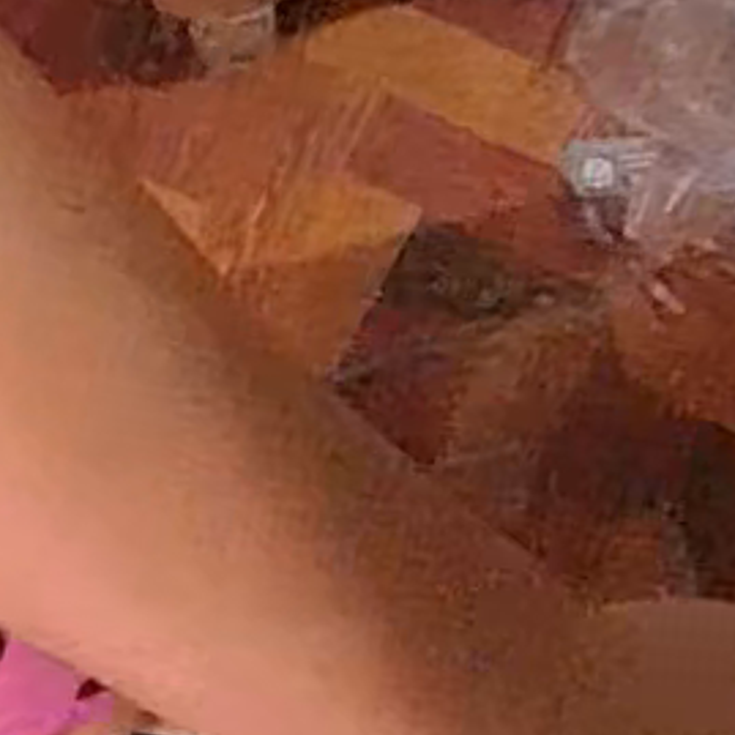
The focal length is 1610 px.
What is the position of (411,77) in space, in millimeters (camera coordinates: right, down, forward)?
(33, -220, 1218)

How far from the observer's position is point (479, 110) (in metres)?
1.216

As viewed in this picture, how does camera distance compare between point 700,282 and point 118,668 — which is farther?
point 700,282

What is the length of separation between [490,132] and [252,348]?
99.8 centimetres

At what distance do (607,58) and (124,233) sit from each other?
1001 mm

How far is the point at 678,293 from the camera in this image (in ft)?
3.942

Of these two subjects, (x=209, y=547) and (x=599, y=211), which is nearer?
(x=209, y=547)

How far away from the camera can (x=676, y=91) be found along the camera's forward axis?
1182mm

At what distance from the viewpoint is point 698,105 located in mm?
1179

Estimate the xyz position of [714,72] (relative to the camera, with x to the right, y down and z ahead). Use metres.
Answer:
(0.258, -0.219, 1.186)

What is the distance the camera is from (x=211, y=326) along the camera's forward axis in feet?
0.792

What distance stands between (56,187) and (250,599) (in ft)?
0.221

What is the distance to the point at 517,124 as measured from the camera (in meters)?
1.207

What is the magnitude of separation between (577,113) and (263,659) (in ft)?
3.278

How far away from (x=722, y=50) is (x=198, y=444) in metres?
1.022

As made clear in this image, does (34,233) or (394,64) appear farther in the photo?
(394,64)

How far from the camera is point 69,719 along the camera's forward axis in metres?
0.648

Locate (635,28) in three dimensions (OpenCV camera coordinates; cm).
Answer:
(20.1, -25.5, 119.9)

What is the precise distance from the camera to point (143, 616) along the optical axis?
0.241 metres

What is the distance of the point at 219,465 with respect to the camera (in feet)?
0.774

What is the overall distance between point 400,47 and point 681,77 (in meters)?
0.213
